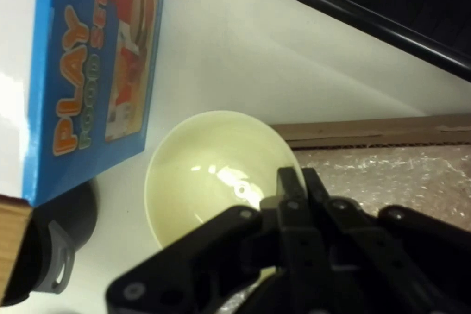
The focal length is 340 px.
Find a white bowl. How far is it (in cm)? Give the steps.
Pixel: (221, 154)
Endpoints: (144, 195), (282, 139)
Span in the image = sqrt((282 - 144)^2 + (195 - 139)^2) = 149 px
Real span ≈ 7.8 cm
Depth = focal length * real span / span in the image = 340 * 7.8 / 149 = 17.8 cm
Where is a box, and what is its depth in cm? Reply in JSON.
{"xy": [46, 55], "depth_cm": 14.5}
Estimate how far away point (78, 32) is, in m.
0.17
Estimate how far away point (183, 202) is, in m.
0.19
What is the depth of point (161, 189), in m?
0.18
